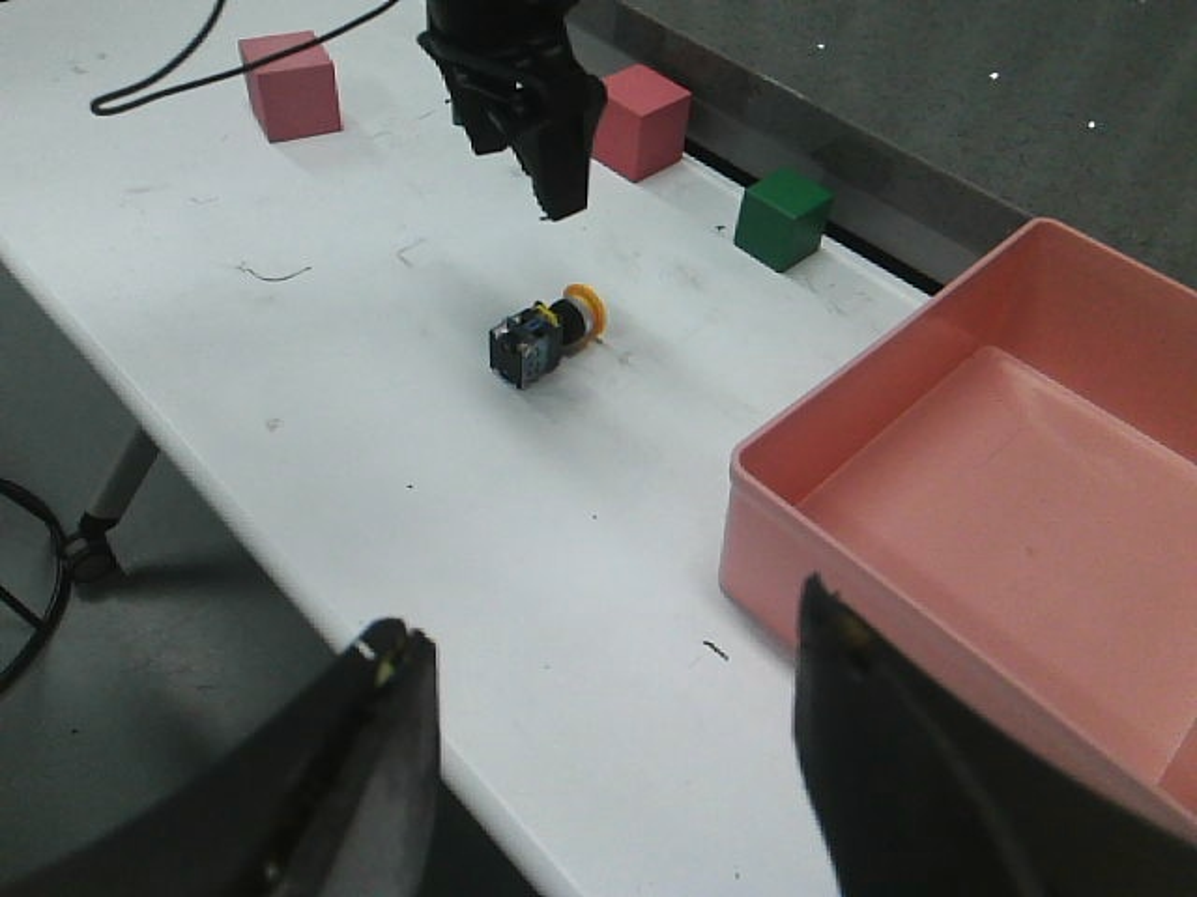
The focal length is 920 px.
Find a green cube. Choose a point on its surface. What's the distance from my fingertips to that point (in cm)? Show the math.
Where the fingertips would meet: at (616, 679), depth ≈ 11.7 cm
Green cube: at (782, 206), depth ≈ 65.9 cm
Forward = object depth - fingertip depth = 65.9 - 11.7 = 54.2 cm
Right of the fingertips ≈ 13.2 cm
Down from the fingertips ≈ -18.9 cm
Distance = sqrt(forward^2 + right^2 + down^2) = sqrt(54.2^2 + 13.2^2 + (-18.9)^2) = 58.9 cm
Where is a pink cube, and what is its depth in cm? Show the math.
Pixel: (642, 129)
Edges: (633, 180), (651, 70)
Apparent span = sqrt((651 - 633)^2 + (180 - 70)^2) = 111 px
Real span ≈ 8.9 cm
Depth = focal length * real span / apparent span = 920 * 8.9 / 111 = 73.8 cm
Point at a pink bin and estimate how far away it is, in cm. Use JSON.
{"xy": [986, 481], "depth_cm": 55.8}
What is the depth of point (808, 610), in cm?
11.2
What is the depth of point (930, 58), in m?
0.725
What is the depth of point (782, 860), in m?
0.411
